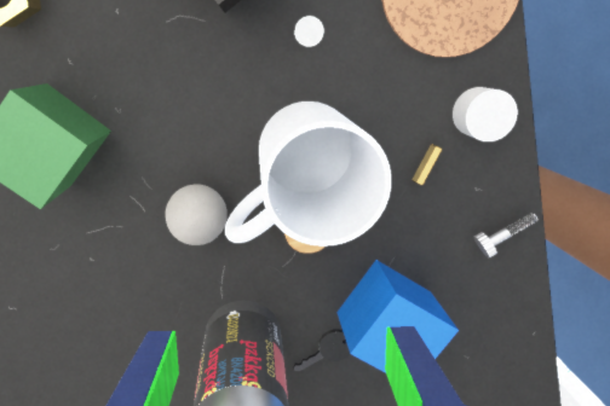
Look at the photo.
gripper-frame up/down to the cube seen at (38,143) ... up 0.048 m
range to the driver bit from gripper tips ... 0.226 m
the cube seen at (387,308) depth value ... 0.326 m
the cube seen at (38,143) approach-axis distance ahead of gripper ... 0.140 m
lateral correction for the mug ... right
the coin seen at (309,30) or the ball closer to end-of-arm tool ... the ball
